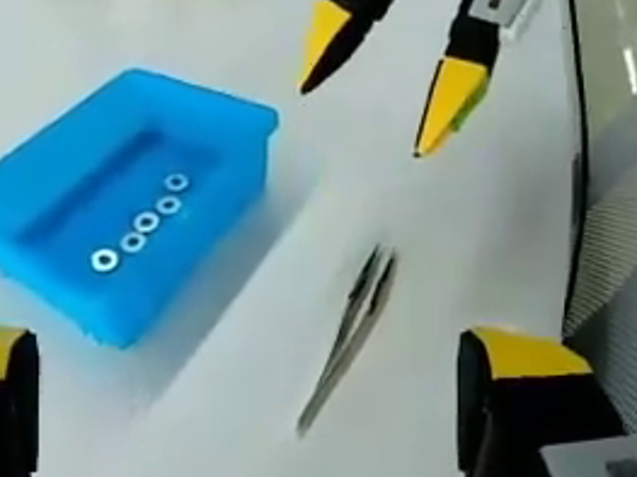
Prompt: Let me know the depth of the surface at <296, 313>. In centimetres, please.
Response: ~27.0 centimetres.

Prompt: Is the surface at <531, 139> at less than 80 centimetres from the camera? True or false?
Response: True.

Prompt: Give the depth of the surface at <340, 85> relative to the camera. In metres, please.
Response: ~0.425 metres.

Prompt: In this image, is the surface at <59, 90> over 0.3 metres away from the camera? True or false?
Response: True.

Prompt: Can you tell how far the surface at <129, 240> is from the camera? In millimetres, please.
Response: ~287 millimetres.

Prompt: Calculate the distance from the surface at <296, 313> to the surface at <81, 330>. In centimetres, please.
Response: ~11.2 centimetres.

